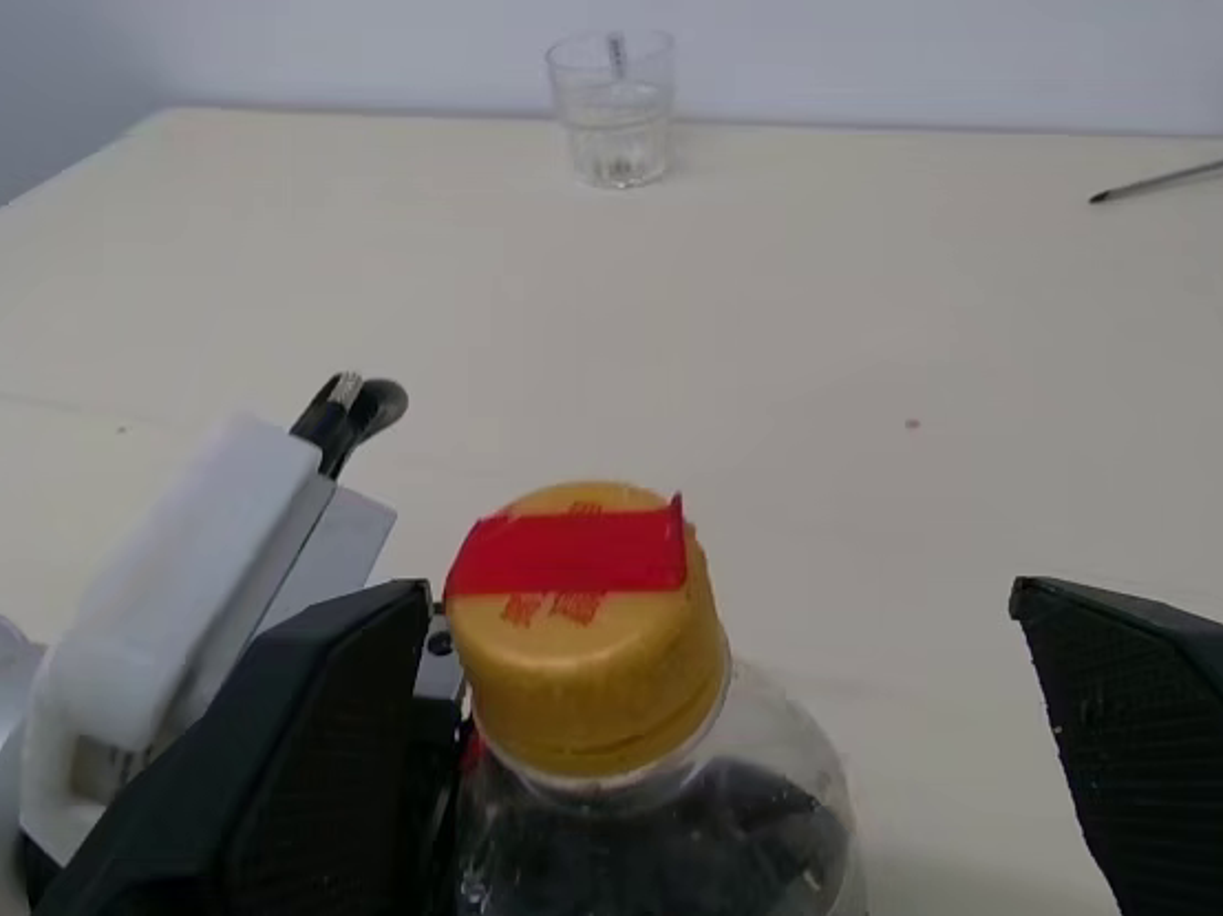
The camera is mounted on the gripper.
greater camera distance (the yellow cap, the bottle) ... the bottle
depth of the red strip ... 0.093 metres
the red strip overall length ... 0.025 metres
